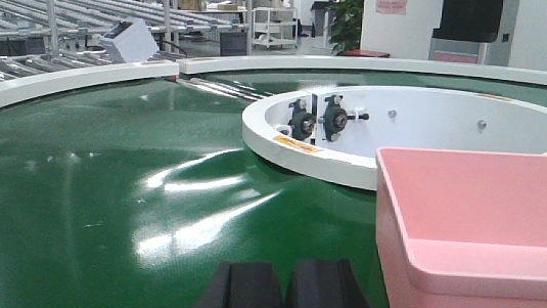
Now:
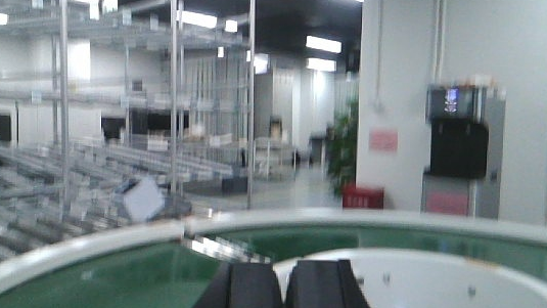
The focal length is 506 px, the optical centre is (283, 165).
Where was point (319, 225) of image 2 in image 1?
[322, 69]
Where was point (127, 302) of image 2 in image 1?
[120, 123]
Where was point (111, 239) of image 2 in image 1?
[102, 72]
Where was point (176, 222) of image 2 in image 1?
[171, 61]
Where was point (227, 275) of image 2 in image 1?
on the gripper
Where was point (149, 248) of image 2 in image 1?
[143, 82]
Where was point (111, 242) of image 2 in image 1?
[102, 74]
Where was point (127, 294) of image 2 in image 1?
[120, 117]
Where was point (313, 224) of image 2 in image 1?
[316, 68]
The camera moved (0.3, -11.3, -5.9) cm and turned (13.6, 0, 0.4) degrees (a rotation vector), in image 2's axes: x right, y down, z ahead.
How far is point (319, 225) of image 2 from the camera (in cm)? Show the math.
In image 1: (322, 69)
Lens distortion: small
Without the rotation = (322, 69) rotated by (-13.6, 0, -0.4) degrees = (321, 190)
Parallax in y = 190 − 225 = -35 px
Pixels from centre = 190 − 165 = 25 px
Depth = (focal length × move down − pixels from centre × move ahead) / parallax = (506 × (-11.3) − 25 × (-5.9)) / (-35) = (-5717.8 − (-147.5)) / (-35) = -5570.3 / (-35) = 159.2 cm
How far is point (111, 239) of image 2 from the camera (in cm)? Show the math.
In image 1: (102, 72)
Lens distortion: small
Without the rotation = (102, 72) rotated by (-13.6, 0, -0.4) degrees = (104, 194)
Parallax in y = 194 − 239 = -45 px
Pixels from centre = 194 − 165 = 29 px
Depth = (focal length × move down − pixels from centre × move ahead) / parallax = (506 × (-11.3) − 29 × (-5.9)) / (-45) = (-5717.8 − (-171.1)) / (-45) = -5546.7 / (-45) = 123.3 cm
